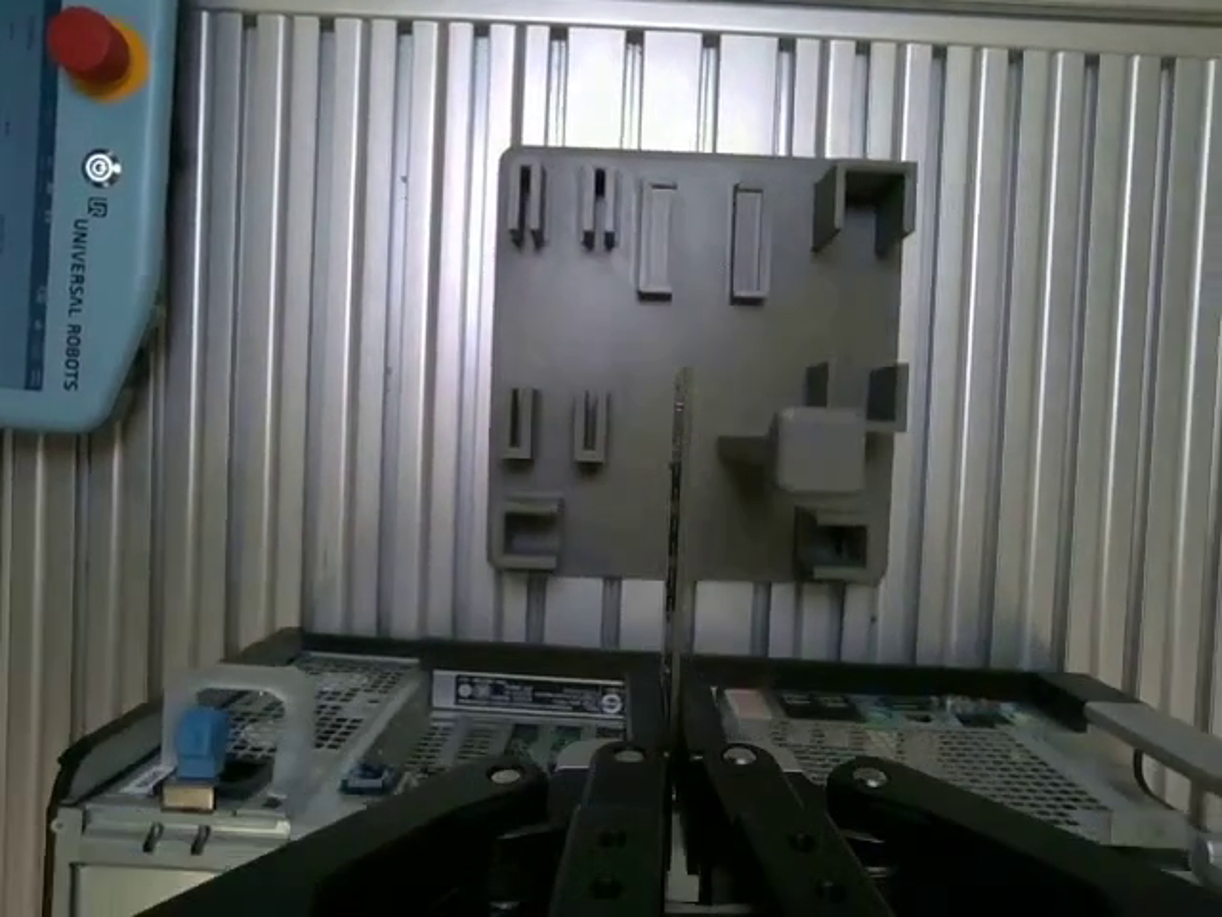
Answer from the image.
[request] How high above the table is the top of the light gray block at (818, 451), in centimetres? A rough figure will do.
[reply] 14
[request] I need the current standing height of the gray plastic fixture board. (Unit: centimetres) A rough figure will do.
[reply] 14
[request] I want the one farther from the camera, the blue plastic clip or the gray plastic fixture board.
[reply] gray plastic fixture board
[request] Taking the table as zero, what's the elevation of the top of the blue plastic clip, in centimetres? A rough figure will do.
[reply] 16
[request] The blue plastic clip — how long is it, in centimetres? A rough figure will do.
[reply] 2
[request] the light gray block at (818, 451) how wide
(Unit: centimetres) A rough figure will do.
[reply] 3
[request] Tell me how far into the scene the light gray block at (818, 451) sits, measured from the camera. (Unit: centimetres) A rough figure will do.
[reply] 25
